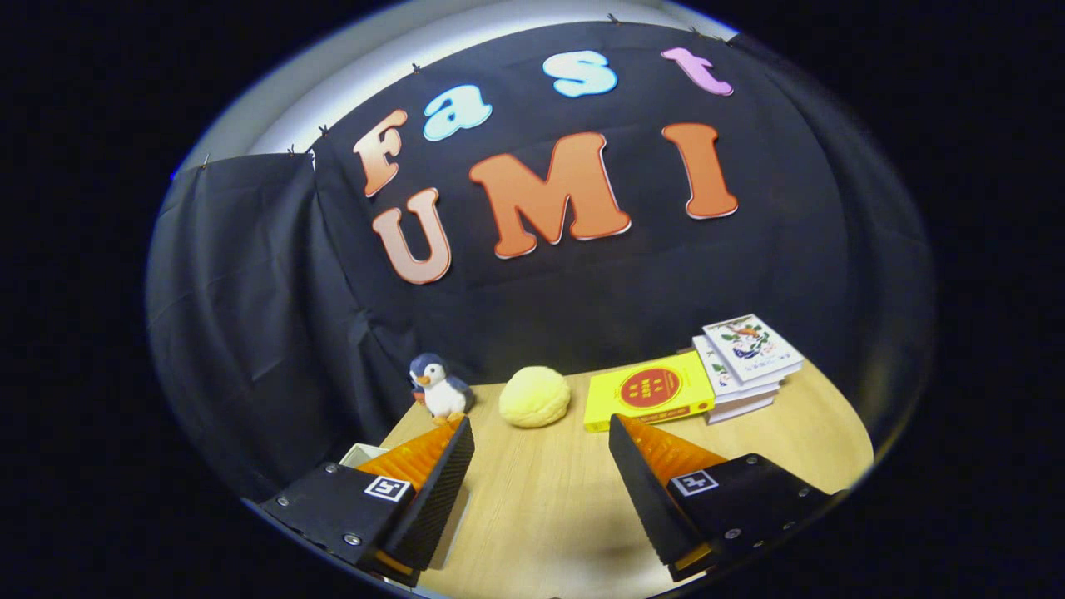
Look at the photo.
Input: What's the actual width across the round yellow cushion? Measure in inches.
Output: 5.9
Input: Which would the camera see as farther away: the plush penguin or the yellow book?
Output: plush penguin
